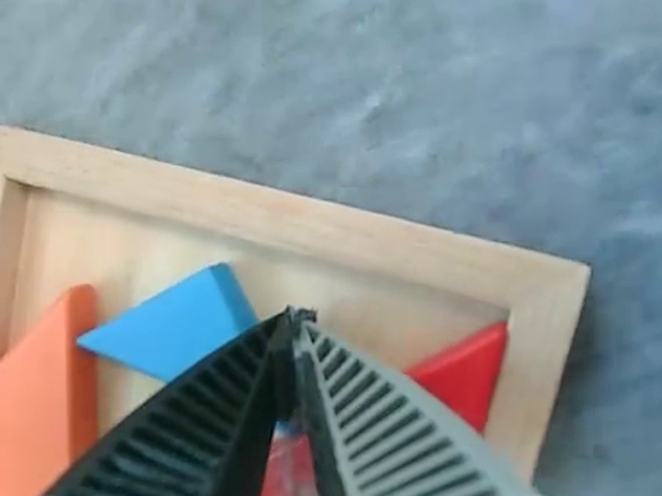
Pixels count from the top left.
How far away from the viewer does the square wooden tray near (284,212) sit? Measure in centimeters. 14.0 centimeters
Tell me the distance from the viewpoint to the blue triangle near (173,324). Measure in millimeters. 147 millimeters
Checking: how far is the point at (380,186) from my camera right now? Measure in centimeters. 14.0 centimeters
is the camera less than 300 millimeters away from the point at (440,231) Yes
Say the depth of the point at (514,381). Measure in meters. 0.128 meters
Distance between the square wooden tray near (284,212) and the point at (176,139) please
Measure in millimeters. 34 millimeters
